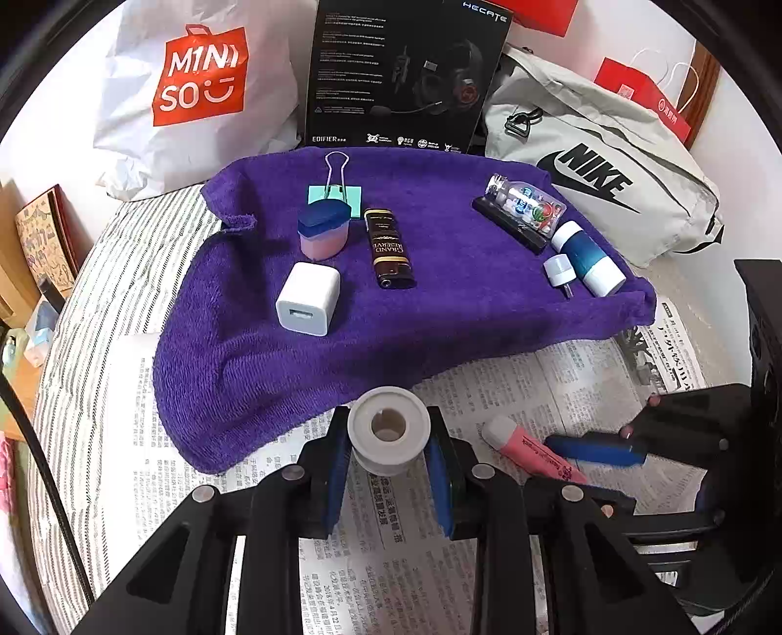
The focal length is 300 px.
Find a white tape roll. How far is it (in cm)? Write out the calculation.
Location: (389, 424)
Edges: (354, 402), (417, 455)
Size in the image = √((417 - 354)² + (455 - 402)²) = 82 px
True size ≈ 2.8 cm
Depth = focal length · true size / size in the image = 300 · 2.8 / 82 = 10.2 cm
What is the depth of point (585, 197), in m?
0.28
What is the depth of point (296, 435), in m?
0.13
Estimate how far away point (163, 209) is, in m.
0.21
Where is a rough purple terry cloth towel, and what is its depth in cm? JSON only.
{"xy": [234, 380], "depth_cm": 10.5}
